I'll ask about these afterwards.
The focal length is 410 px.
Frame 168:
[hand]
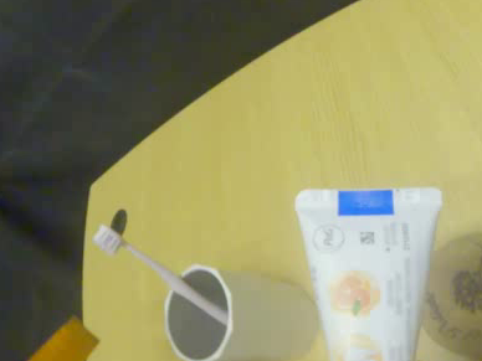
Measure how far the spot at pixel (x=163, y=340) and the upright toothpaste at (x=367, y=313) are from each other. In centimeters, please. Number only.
42.6
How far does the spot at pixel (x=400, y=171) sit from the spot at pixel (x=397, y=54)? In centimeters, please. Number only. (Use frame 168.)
15.9
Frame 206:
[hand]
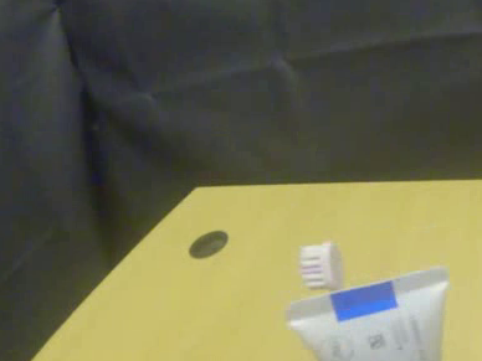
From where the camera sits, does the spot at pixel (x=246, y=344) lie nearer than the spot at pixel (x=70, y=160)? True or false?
true
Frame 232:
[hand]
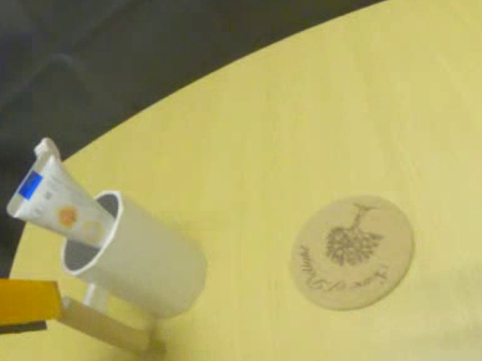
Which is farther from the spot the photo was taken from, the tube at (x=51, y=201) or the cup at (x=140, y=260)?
cup
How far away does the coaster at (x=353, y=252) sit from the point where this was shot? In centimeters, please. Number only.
26.5
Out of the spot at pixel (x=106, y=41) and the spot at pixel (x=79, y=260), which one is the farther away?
spot at pixel (x=106, y=41)
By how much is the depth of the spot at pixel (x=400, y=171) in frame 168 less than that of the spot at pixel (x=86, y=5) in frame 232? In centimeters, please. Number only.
29.4
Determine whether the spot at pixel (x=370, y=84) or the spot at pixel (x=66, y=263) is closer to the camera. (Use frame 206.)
spot at pixel (x=370, y=84)
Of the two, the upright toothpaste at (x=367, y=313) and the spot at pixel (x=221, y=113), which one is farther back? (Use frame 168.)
spot at pixel (x=221, y=113)
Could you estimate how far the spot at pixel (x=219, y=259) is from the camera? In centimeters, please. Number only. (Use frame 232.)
34.6
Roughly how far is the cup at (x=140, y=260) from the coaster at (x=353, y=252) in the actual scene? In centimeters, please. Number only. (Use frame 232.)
15.9
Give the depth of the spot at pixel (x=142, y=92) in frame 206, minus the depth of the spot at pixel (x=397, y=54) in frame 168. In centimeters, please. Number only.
29.7
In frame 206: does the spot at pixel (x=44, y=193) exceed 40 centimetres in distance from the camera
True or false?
true
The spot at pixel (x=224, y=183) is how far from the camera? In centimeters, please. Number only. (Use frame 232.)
41.6
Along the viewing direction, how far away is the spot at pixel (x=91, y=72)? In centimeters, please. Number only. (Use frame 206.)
70.7
